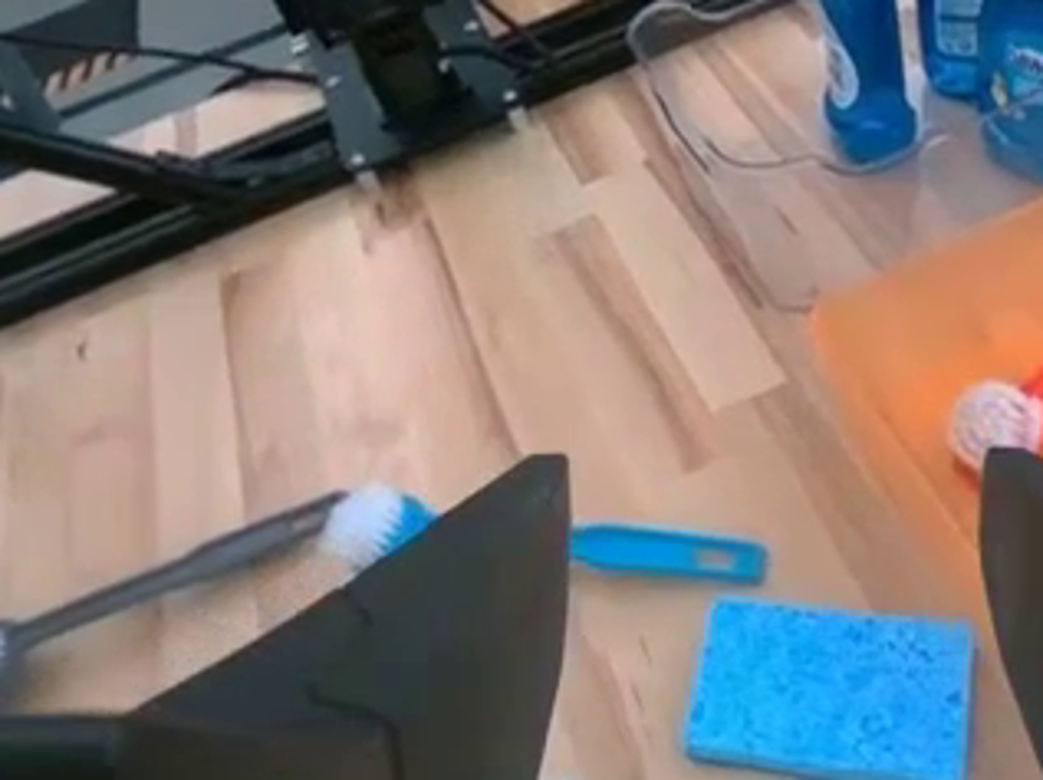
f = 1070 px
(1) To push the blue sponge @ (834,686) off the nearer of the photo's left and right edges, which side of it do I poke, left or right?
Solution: Left.
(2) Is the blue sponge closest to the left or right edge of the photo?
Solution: Right.
